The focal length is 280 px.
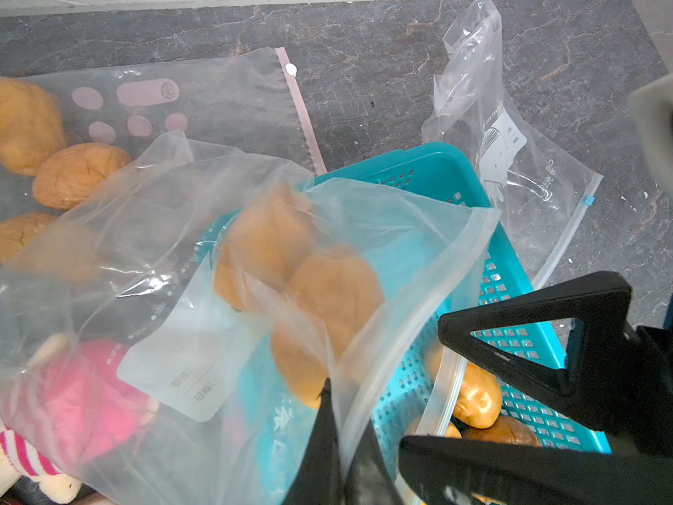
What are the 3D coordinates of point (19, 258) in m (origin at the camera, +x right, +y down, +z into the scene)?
(-0.282, 0.005, 0.259)

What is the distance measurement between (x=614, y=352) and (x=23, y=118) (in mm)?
490

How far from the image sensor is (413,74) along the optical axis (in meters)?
0.416

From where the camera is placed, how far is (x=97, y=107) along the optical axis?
1.108ft

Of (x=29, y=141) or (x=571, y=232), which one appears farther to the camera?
(x=571, y=232)

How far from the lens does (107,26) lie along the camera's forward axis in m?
0.363

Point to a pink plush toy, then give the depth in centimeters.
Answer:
(80, 394), 23.2 centimeters

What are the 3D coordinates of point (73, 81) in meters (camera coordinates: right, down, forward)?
(-0.312, -0.191, 0.336)

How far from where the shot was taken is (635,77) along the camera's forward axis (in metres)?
0.487

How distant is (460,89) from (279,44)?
0.260m

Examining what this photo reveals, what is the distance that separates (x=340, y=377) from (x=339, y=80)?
0.404 m

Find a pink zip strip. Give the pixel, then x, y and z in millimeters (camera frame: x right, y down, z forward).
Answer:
(303, 112), at (-43, -176, 374)

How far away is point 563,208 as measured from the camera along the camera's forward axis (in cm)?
40.7

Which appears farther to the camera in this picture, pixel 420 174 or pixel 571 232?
pixel 571 232

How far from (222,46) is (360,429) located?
0.460 m

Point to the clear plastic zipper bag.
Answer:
(184, 306)

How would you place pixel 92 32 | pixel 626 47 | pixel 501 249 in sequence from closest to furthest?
pixel 501 249 < pixel 92 32 < pixel 626 47

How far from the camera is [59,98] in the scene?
33.1 cm

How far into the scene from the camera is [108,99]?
341 millimetres

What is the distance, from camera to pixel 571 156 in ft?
1.402
